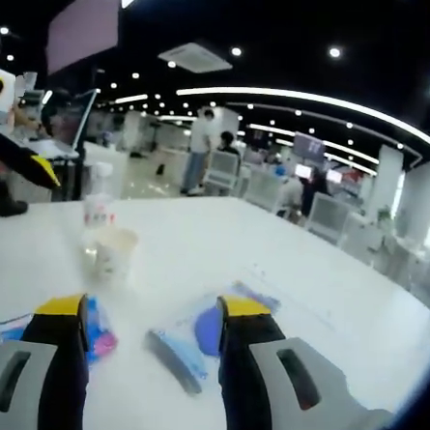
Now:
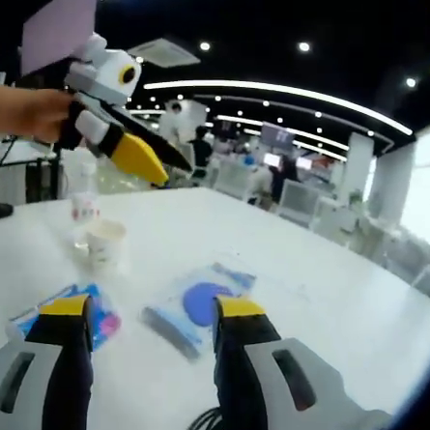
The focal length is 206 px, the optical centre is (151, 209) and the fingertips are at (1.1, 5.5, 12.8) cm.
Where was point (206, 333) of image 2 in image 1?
[213, 363]
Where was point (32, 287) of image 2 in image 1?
[31, 292]
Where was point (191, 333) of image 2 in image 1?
[197, 364]
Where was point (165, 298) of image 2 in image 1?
[174, 321]
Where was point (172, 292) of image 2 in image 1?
[183, 314]
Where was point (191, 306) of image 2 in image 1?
[203, 333]
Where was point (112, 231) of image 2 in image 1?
[121, 239]
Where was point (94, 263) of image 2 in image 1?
[101, 273]
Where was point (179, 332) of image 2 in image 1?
[183, 363]
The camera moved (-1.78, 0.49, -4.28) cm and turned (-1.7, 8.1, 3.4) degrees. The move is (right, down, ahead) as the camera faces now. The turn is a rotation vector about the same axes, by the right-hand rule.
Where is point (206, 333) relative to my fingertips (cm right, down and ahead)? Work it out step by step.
In image 1: (213, 363)
Lens distortion: too large to triangulate
Depth ≈ 24.3 cm
Right of the camera ≈ 7.7 cm
Down from the camera ≈ 17.5 cm
Offset = (right, down, depth) - fingertips = (7.7, 17.5, 24.3) - (1.1, 5.5, 12.8) = (6.6, 12.0, 11.5) cm
Between the fingers? no
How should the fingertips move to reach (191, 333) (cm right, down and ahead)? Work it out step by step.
In image 1: (197, 364)
Lens distortion: too large to triangulate
Depth ≈ 23.9 cm
Right of the camera ≈ 5.5 cm
Down from the camera ≈ 17.0 cm
Offset = (right, down, depth) - fingertips = (5.5, 17.0, 23.9) - (1.1, 5.5, 12.8) = (4.4, 11.5, 11.1) cm
Between the fingers? no
